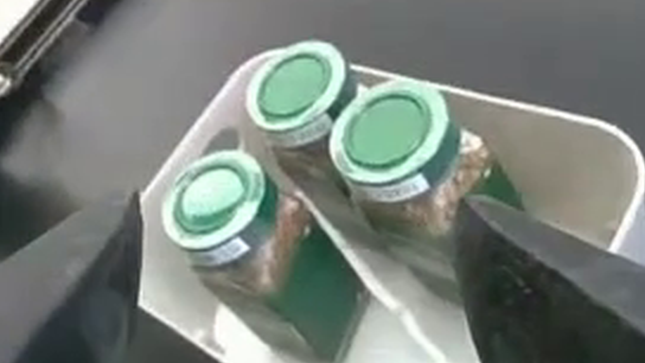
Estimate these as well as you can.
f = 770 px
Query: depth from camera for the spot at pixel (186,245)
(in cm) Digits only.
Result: 28.9
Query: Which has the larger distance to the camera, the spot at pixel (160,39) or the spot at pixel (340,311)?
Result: spot at pixel (160,39)
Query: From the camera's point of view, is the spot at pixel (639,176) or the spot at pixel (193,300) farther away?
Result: spot at pixel (193,300)
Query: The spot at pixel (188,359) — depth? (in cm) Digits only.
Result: 41.0
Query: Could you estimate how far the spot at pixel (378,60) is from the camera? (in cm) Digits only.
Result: 47.4
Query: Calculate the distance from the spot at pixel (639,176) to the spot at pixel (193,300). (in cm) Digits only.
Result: 20.9
